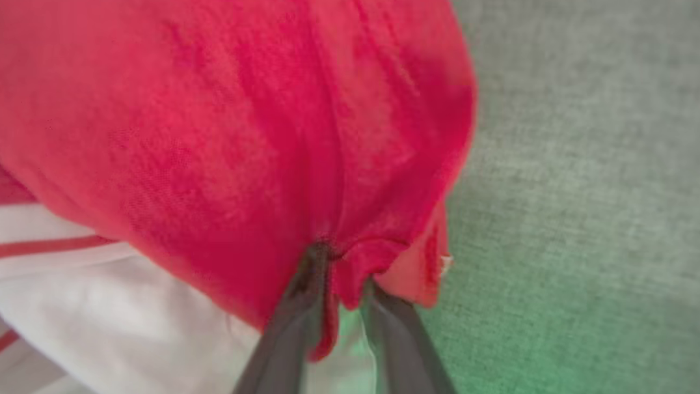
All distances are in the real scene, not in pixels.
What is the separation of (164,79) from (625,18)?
0.364ft

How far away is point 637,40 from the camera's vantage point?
6.6 cm

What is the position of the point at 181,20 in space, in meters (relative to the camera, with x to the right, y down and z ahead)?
(-0.046, -0.049, 0.086)

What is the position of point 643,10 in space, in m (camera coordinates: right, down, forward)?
(0.059, -0.037, 0.064)

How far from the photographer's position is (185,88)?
0.294 ft

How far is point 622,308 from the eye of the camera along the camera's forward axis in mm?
78

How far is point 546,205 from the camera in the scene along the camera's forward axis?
0.260 feet

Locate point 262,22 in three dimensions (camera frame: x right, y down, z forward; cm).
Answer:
(-2.2, -4.3, 7.9)

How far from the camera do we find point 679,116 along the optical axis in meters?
0.067

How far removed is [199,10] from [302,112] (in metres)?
0.040

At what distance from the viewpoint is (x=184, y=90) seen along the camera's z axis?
0.294 feet

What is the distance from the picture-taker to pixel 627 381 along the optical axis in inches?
3.11

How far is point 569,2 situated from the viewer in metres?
0.067

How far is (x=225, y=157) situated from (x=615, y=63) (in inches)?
3.77

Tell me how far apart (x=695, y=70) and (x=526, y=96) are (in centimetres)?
3.1

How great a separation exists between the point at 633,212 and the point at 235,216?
3.93 inches

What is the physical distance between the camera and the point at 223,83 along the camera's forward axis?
8.8 centimetres
